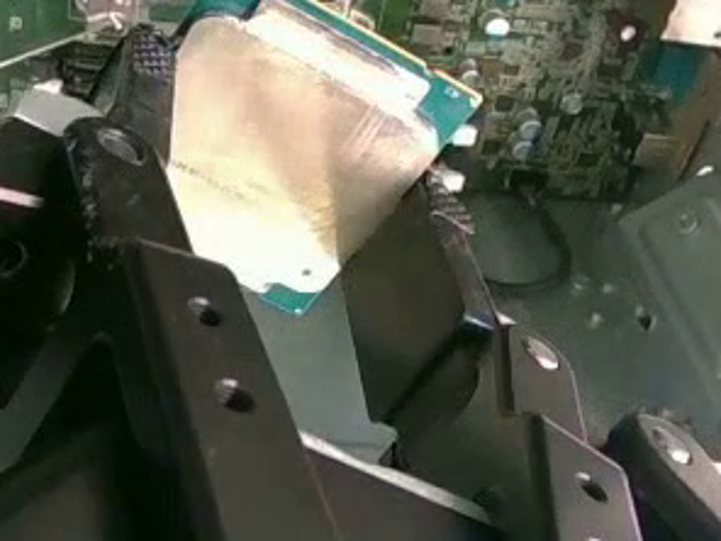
What is the Euclidean distance between the point at (451, 381) and the point at (420, 286) (centimetres)? Number only. Answer: 1.8
Could you check which is nearer to the camera, the point at (595, 400) or the point at (54, 473)? Answer: point at (54, 473)
If I'm looking through this camera, how far away is the point at (595, 215) (centimetres)? Number only. Answer: 38.1
